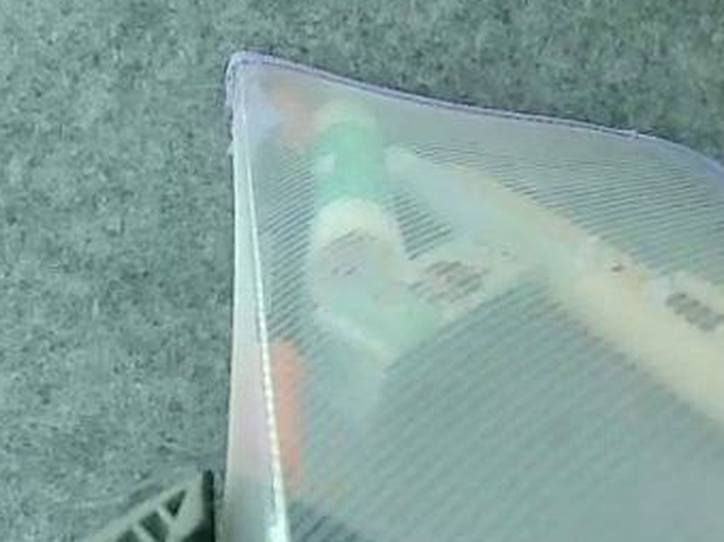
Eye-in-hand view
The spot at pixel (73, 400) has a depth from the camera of 23.6 cm.
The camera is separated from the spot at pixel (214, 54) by 22.9 cm.
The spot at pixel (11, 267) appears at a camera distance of 22.9 cm.
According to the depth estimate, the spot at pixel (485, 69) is 24.3 cm from the camera.
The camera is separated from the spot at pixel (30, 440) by 23.5 cm.
